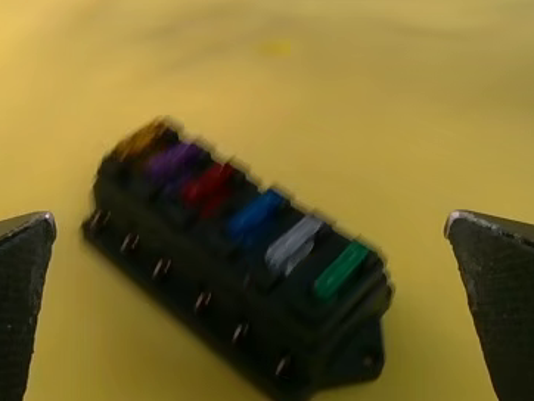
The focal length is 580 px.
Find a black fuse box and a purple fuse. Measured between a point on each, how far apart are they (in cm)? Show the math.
Black fuse box: at (295, 322), depth ~ 15.9 cm
Purple fuse: at (182, 155), depth ~ 19.9 cm
Offset across the image ~ 5.7 cm
Depth offset = 19.9 - 15.9 = 4.0 cm
Total distance = sqrt(offset across the image**2 + depth offset**2) = sqrt(5.7**2 + 4.0**2) = 7.0 cm
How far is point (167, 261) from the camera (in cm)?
18.9
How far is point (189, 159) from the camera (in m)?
0.20
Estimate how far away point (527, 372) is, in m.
0.08
